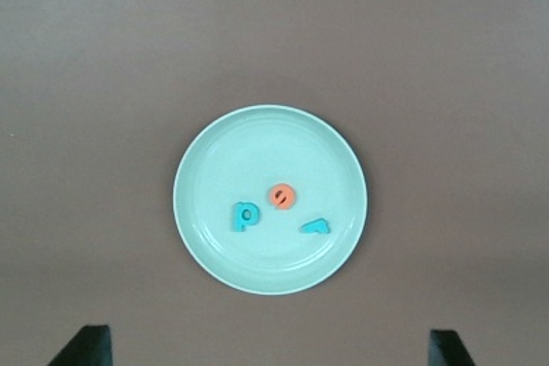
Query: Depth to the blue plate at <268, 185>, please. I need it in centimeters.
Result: 56.9
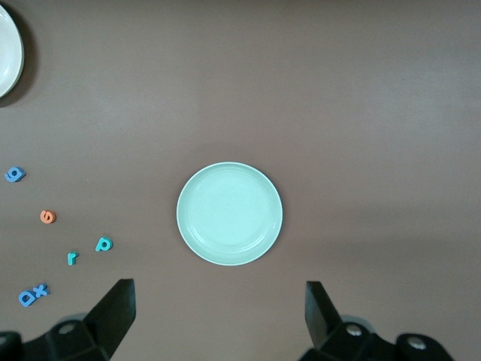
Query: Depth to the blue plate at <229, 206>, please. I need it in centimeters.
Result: 56.1
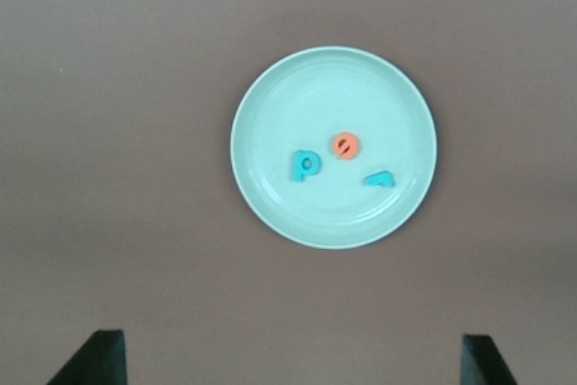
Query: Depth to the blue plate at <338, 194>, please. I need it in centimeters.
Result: 57.8
